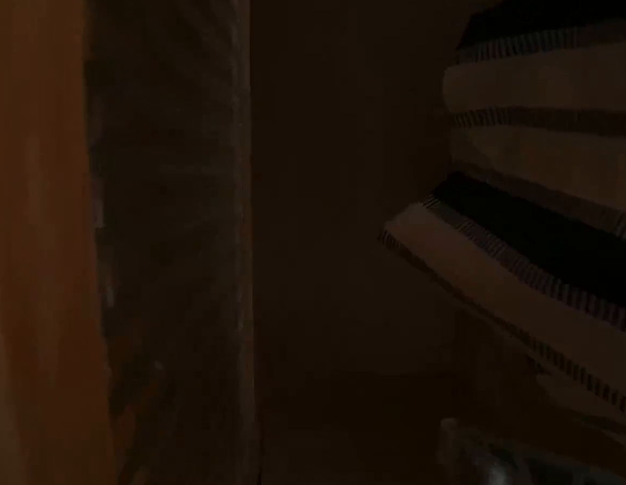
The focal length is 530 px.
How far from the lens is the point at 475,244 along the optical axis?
5.65 inches

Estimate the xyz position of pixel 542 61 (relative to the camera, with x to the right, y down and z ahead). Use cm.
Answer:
(5.6, -4.5, 12.8)

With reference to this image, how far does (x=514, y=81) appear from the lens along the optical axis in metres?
0.137

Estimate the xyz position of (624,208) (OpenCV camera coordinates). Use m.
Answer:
(0.061, -0.007, 0.101)

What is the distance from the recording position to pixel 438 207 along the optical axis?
16.9 cm

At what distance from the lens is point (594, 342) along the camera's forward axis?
0.351 feet

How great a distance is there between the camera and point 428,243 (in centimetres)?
16.3

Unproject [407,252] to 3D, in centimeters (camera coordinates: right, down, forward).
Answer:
(3.1, 0.3, 17.2)

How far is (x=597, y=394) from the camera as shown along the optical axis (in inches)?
4.36

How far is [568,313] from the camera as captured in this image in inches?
4.39

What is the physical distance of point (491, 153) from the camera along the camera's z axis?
15.3cm

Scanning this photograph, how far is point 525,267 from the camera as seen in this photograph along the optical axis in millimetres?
124
